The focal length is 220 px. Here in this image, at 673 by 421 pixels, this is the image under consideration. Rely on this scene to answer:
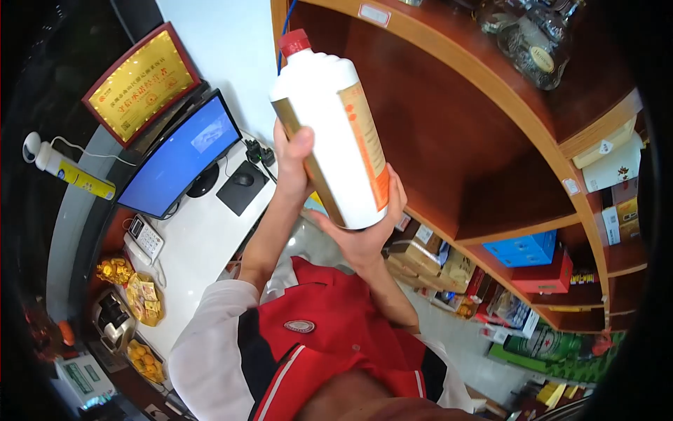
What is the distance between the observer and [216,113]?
0.609m

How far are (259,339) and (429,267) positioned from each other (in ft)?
2.996

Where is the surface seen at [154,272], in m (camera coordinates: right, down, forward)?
(-0.740, 0.321, 0.672)

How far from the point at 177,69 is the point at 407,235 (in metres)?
1.190

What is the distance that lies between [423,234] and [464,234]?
33.4cm

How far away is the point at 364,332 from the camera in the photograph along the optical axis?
0.286 meters

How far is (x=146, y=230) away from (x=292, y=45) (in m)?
0.960

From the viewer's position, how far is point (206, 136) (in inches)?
25.45

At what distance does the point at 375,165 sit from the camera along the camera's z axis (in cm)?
22.2

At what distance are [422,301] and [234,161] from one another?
165.1cm

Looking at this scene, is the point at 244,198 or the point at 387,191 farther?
the point at 244,198

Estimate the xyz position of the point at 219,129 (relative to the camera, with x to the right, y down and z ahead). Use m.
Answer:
(-0.375, -0.243, 0.665)

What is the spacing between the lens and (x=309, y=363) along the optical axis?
17.6 cm

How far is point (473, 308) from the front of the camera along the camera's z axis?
1240 mm

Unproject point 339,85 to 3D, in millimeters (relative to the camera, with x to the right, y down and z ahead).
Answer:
(12, -99, 170)

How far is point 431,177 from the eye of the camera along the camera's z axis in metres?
0.644

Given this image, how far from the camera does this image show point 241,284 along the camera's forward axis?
301mm

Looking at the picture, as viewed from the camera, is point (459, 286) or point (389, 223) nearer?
point (389, 223)

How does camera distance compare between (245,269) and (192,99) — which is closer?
(245,269)

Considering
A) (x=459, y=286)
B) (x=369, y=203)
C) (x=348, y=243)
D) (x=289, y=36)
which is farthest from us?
(x=459, y=286)

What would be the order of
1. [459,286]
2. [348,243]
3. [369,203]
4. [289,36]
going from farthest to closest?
[459,286]
[348,243]
[369,203]
[289,36]

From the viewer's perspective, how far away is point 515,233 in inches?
18.52

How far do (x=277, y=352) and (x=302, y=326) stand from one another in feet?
0.259
